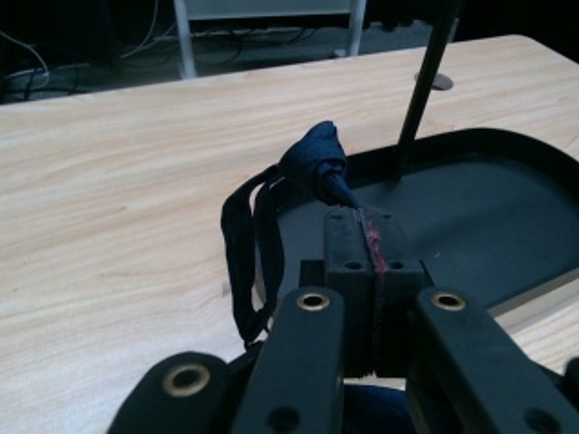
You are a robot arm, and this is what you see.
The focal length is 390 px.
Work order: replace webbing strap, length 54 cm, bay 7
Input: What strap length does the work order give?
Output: 54 cm
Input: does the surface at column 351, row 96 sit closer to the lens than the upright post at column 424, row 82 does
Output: no
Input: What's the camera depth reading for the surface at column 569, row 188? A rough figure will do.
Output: Looks like 33 cm.
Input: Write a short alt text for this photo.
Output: A black gripper holds a dark blue piece of fabric near a black tray on a light wooden table.
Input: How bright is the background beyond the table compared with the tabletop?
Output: The background is much darker than the tabletop.
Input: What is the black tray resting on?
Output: A light wood-grain table
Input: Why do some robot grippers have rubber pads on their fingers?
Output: Rubber adds friction, so objects are less likely to slip out.
